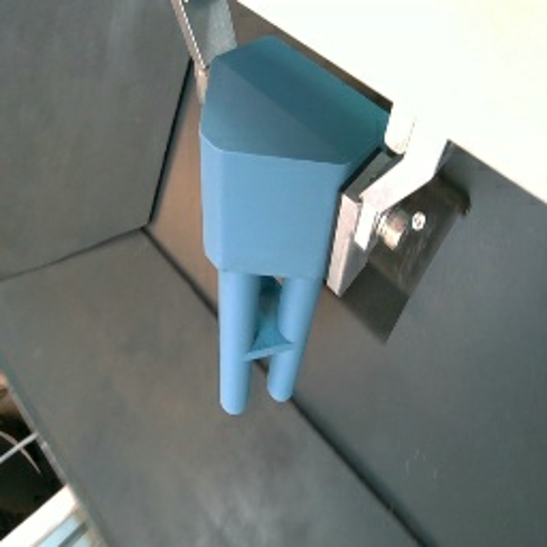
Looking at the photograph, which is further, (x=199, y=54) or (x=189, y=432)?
(x=189, y=432)

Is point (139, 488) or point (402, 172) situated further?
point (139, 488)

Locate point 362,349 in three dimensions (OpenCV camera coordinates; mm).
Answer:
(93, 56, 325)

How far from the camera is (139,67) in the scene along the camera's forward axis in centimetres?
35.2

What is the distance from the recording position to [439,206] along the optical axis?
26.5 centimetres

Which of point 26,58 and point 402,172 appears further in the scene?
point 26,58

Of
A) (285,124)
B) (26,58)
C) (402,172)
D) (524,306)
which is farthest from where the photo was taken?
(26,58)

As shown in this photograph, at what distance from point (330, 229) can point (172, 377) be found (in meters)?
0.312

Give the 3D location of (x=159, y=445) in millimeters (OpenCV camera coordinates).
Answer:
(-117, 140, 358)

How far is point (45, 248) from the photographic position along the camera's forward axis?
423 mm

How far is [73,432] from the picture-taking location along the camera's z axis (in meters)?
0.366

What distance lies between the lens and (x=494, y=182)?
0.822 feet

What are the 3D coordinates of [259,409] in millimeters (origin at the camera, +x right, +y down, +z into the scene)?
(-8, 112, 365)

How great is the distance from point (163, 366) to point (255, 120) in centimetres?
32.1

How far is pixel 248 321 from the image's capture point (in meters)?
0.154

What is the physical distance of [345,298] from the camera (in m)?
0.287

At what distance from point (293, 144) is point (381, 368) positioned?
25.7 centimetres

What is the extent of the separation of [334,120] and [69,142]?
0.366 metres

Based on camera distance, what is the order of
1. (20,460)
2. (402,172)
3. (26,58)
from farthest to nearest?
(20,460) → (26,58) → (402,172)

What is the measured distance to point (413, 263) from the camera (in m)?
0.282

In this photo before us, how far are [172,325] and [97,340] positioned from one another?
9.1 centimetres

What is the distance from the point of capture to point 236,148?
0.101m

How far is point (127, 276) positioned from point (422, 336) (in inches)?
13.51
